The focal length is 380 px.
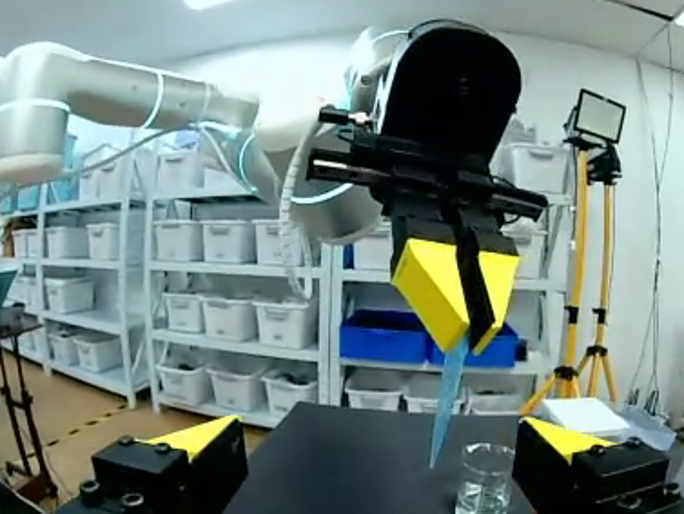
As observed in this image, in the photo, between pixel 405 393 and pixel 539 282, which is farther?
pixel 405 393

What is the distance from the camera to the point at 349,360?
5.934 ft

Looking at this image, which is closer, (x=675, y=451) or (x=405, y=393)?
(x=675, y=451)

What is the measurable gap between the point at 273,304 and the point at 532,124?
1.899m

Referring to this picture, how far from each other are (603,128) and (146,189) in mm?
2664

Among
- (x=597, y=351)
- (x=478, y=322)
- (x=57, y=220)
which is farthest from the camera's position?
(x=57, y=220)

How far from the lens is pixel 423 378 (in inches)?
78.35

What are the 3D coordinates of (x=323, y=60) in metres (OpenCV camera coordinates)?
(-0.156, -1.378, 2.445)

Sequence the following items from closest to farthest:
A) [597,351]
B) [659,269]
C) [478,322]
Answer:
[478,322], [597,351], [659,269]

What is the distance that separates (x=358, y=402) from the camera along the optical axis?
6.139 ft

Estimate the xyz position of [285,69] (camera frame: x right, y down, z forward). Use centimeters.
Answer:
(-42.9, -134.6, 251.0)

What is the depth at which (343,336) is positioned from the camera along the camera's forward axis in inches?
70.89

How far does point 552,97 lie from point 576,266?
4.244 ft

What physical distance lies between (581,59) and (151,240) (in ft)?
10.106

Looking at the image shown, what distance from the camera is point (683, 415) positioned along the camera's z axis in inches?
64.49

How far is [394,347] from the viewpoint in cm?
173.4

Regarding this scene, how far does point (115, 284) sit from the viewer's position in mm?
2765

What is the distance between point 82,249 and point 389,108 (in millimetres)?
3197

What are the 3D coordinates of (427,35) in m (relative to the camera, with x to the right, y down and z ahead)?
(0.039, -0.111, 0.165)

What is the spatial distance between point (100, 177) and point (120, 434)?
1.685 meters

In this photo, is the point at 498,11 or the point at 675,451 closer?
the point at 675,451

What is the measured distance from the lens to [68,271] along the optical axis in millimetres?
2772

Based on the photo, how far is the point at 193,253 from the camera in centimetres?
209.5
